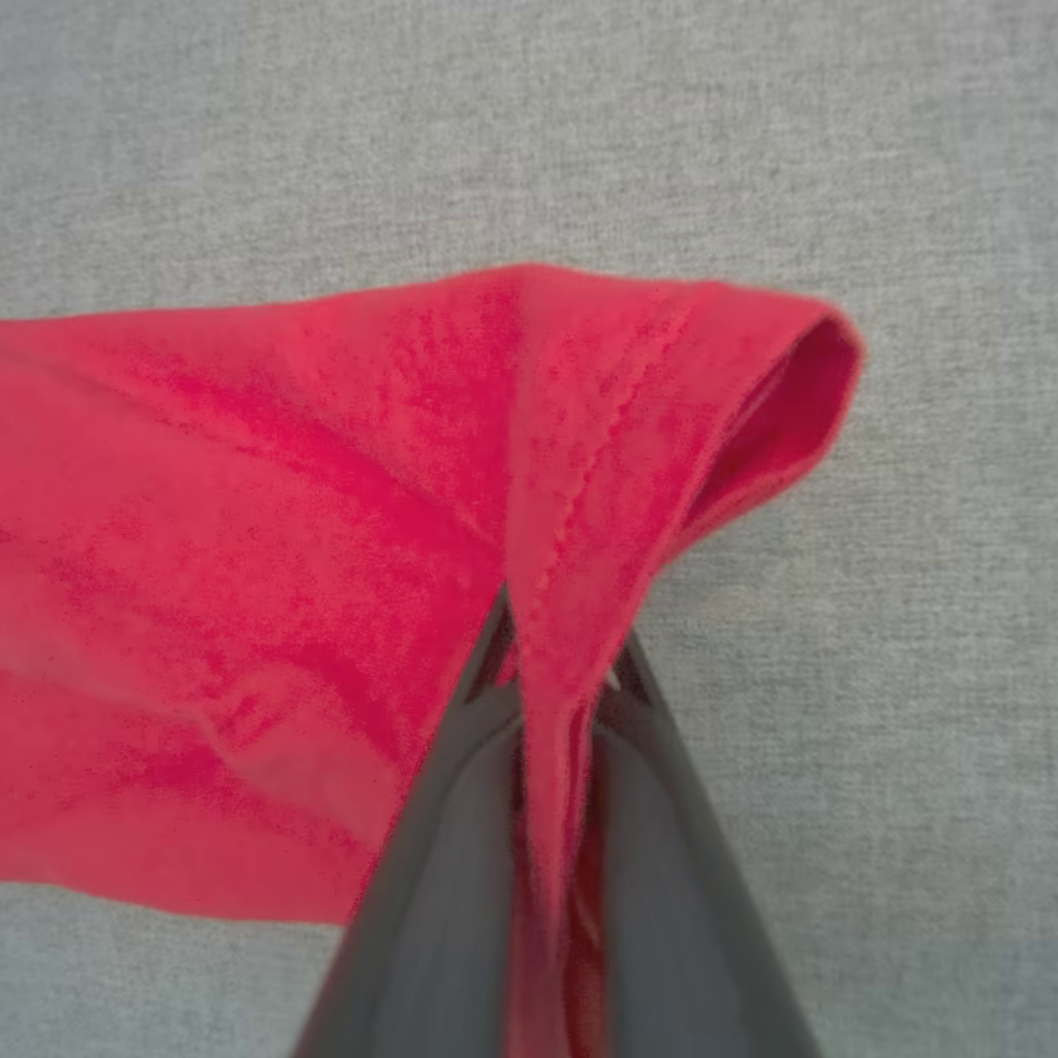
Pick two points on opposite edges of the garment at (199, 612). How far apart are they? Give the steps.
Actual size ~ 13.4 cm
Endpoints: (172, 912), (228, 309)
Size in the image = sqrt((228 - 172)**2 + (912 - 309)**2) = 606 px
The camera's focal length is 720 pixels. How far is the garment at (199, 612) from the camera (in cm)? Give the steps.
Depth = focal length * actual size / size in the image = 720 * 13.4 / 606 = 15.9 cm
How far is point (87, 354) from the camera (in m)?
0.162
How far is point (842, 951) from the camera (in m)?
0.132
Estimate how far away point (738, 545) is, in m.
0.137
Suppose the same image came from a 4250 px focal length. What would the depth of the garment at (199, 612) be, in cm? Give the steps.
Depth = focal length * actual size / size in the image = 4250 * 13.4 / 606 = 94.0 cm
